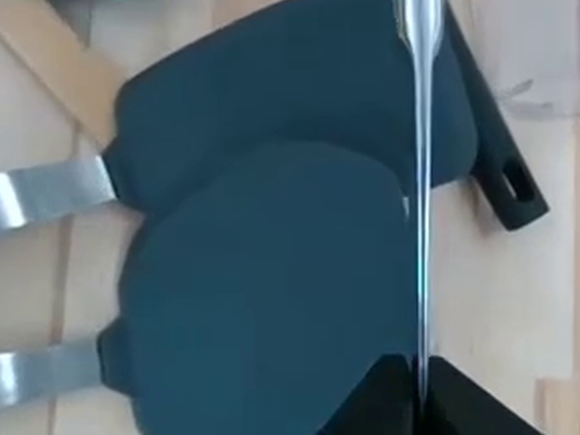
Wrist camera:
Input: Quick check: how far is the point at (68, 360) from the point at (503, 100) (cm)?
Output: They're about 21.3 centimetres apart.
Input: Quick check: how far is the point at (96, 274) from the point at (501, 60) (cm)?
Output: They're about 20.0 centimetres apart.
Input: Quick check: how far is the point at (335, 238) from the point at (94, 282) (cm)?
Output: They're about 9.1 centimetres apart.
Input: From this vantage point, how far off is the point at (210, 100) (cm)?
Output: It's 22.4 centimetres away.
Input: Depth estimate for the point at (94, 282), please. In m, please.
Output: About 0.235 metres.
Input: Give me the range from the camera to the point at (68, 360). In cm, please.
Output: It's roughly 22.6 centimetres from the lens.
